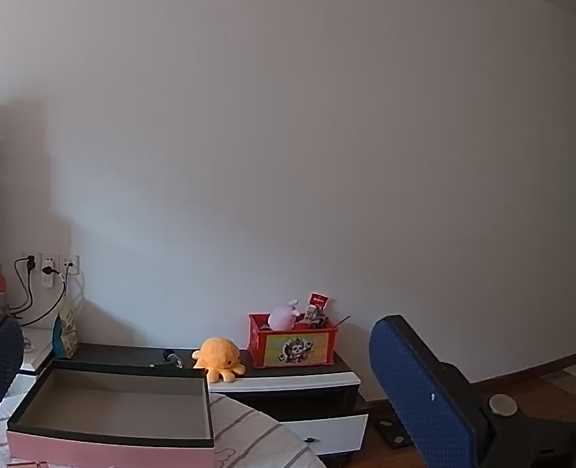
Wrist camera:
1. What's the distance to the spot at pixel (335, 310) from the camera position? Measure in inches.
Close to 73.0 inches.
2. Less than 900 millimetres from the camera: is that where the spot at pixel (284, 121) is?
no
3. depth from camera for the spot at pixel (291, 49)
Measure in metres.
The depth is 1.724 metres.
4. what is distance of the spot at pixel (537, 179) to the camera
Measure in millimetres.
Roughly 2146 millimetres from the viewpoint.
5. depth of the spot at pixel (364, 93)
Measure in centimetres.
Roughly 182.6 centimetres.
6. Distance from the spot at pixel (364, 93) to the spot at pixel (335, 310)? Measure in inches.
Around 38.9 inches.
